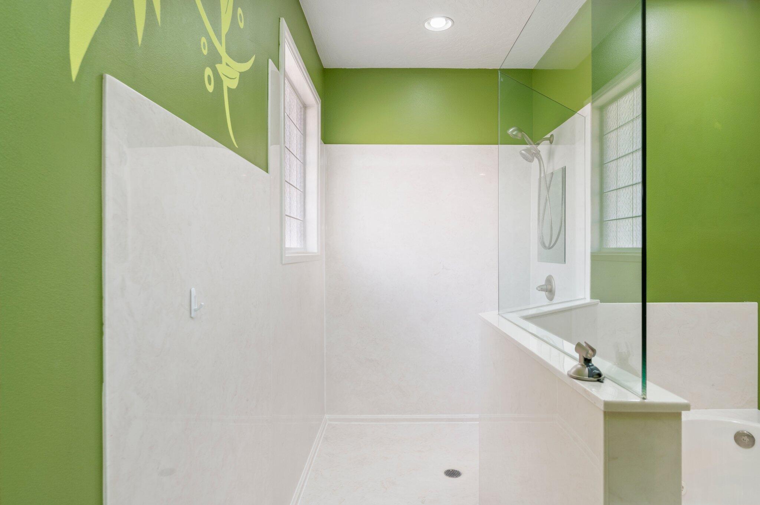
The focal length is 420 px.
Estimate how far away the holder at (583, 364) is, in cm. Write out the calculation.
Opposite edges: (585, 341), (585, 381)
Actual size ≈ 8.4 cm
Size in the image = 381 − 341 = 40 px
Depth = focal length × actual size / size in the image = 420 × 8.4 / 40 = 88.2 cm
